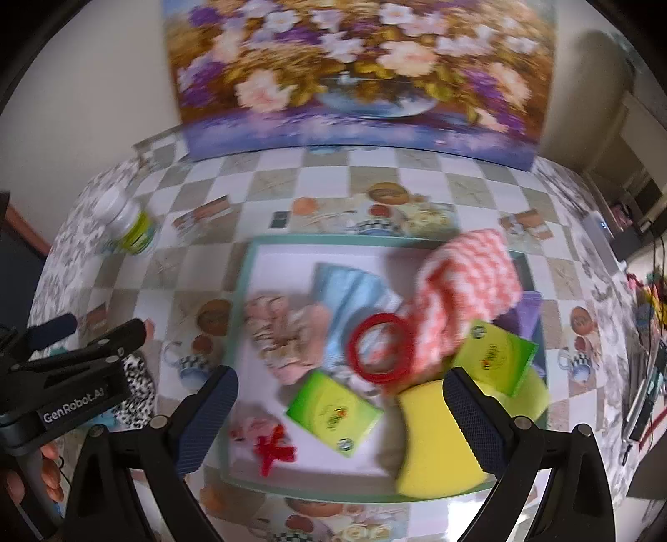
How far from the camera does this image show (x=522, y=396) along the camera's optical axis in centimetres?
16.8

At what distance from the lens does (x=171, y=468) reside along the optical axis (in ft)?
0.150

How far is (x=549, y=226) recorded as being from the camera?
0.273 meters

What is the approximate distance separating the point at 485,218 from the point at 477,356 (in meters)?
0.190

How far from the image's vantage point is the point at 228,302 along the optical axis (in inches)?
9.89

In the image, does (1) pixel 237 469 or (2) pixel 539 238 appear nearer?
(1) pixel 237 469

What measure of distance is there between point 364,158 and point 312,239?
0.558 ft

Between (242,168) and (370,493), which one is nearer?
(370,493)

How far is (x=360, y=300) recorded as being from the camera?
0.219 m

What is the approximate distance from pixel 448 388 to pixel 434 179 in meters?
0.296

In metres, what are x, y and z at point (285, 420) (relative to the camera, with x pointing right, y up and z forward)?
(-0.046, -0.112, 0.202)

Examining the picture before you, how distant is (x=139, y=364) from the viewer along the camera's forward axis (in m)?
0.211

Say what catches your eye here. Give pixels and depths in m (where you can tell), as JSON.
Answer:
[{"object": "blue cloth", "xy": [354, 288], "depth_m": 0.222}, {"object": "pink scrunchie", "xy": [288, 334], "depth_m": 0.194}, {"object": "yellow sponge", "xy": [434, 442], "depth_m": 0.158}, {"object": "red ring", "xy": [382, 348]}, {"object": "teal-rimmed white tray", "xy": [246, 267], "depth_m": 0.233}, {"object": "orange-and-white fuzzy cloth", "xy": [467, 275], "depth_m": 0.174}]

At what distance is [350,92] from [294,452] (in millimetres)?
420

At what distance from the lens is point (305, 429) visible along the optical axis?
0.590 ft

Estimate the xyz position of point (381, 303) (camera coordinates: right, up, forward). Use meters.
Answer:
(0.037, -0.009, 0.217)

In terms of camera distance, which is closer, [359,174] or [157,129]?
[359,174]

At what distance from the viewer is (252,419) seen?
185 mm
